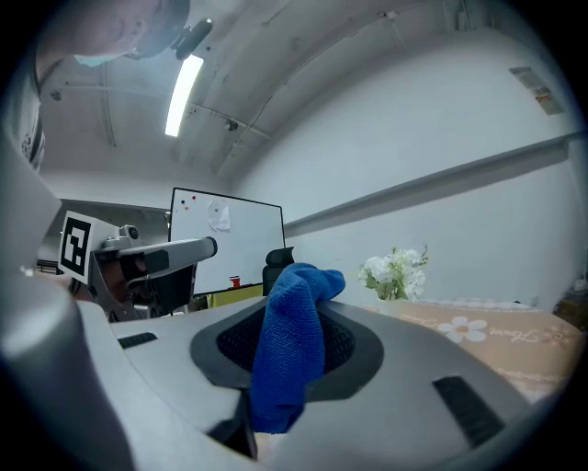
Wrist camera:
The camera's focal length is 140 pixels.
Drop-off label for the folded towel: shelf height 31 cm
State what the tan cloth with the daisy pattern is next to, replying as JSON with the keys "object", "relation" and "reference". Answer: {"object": "tan cloth with daisy pattern", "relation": "next to", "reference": "white flowers"}
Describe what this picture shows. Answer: A wide-angle view of a room with pale walls, where a blue cloth is in front of a grey and black surface, with white flowers, a patterned tan cloth, a whiteboard and a robotic-looking device around it.
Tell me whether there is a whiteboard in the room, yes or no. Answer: Yes, there is a whiteboard.
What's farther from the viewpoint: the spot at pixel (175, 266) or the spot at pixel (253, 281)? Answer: spot at pixel (253, 281)
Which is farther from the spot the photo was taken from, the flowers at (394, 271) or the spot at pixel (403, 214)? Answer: spot at pixel (403, 214)
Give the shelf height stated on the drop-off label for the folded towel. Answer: The shelf height on the label is 31 cm.
